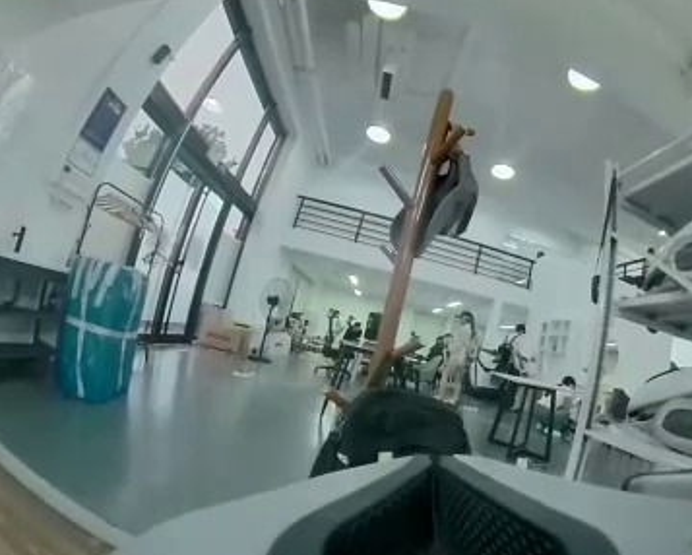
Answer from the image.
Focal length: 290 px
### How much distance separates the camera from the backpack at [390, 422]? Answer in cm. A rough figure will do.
41 cm.

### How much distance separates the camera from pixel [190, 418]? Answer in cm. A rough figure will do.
204 cm.

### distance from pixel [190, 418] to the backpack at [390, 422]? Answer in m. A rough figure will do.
2.20 m.

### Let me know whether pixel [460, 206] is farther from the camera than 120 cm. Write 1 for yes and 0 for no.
0

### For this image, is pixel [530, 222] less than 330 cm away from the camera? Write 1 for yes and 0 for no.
0

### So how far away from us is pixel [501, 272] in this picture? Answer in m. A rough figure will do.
5.64 m.

